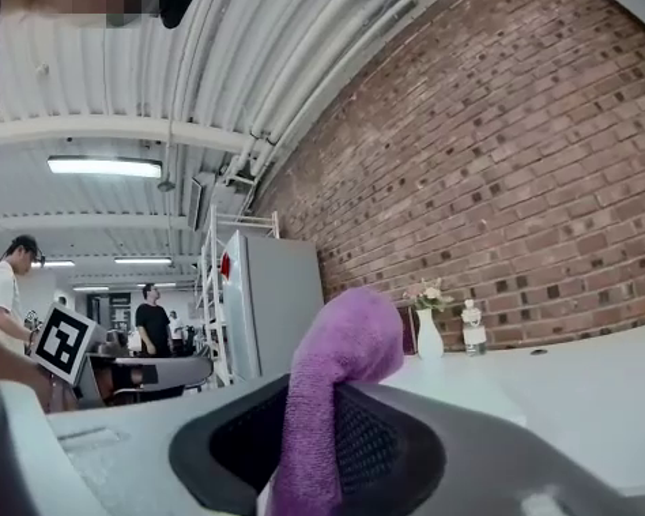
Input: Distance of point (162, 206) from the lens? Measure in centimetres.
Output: It's roughly 266.6 centimetres from the lens.
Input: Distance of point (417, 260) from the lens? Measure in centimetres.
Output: It's roughly 90.9 centimetres from the lens.
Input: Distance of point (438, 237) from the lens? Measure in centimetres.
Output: It's roughly 83.0 centimetres from the lens.
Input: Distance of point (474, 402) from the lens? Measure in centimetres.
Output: It's roughly 33.5 centimetres from the lens.
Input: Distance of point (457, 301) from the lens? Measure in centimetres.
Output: It's roughly 74.8 centimetres from the lens.
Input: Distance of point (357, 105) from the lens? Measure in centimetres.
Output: It's roughly 122.0 centimetres from the lens.
